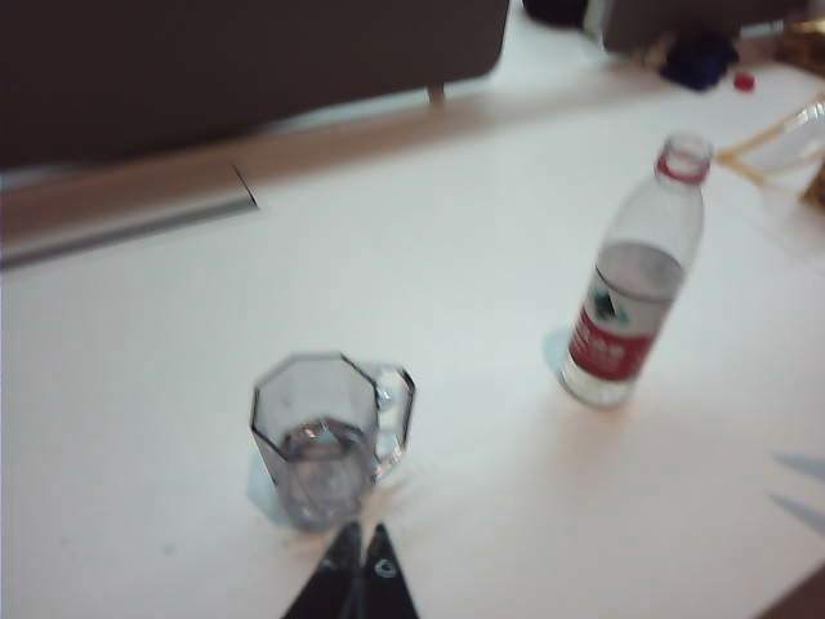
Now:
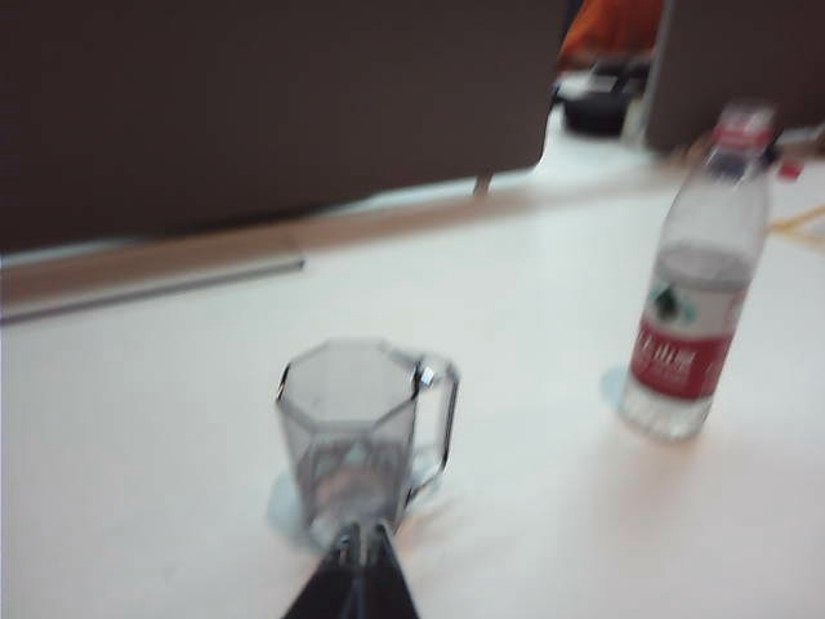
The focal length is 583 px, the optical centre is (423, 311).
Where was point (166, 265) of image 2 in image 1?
[109, 201]
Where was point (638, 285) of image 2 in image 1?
[585, 229]
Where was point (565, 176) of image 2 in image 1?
[523, 77]
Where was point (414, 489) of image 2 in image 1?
[378, 466]
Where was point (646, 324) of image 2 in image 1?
[585, 314]
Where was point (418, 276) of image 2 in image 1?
[373, 217]
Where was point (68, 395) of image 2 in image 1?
[36, 369]
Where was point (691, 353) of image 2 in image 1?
[623, 348]
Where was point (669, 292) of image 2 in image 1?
[607, 297]
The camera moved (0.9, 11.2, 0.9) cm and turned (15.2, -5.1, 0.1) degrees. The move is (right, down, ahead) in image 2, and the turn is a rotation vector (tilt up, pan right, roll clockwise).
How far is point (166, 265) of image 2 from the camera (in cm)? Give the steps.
Match in image 1: (109, 201)
Lens distortion: small
With the camera's turn undone = (109, 201) rotated by (-15.2, 5.1, -0.1) degrees = (177, 359)
Disparity in y = 359 − 265 = 94 px
Pixels from centre = 359 − 311 = 48 px
Depth = (focal length × move down − pixels from centre × move ahead) / disparity = (583 × 11.2 − 48 × 0.9) / 94 = (6529.6 − 43.2) / 94 = 6486.4 / 94 = 69.0 cm
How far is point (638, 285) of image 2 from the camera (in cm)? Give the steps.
Match in image 1: (585, 229)
Lens distortion: small
With the camera's turn undone = (585, 229) rotated by (-15.2, 5.1, -0.1) degrees = (642, 384)
Disparity in y = 384 − 285 = 99 px
Pixels from centre = 384 − 311 = 73 px
Depth = (focal length × move down − pixels from centre × move ahead) / disparity = (583 × 11.2 − 73 × 0.9) / 99 = (6529.6 − 65.7) / 99 = 6463.9 / 99 = 65.3 cm
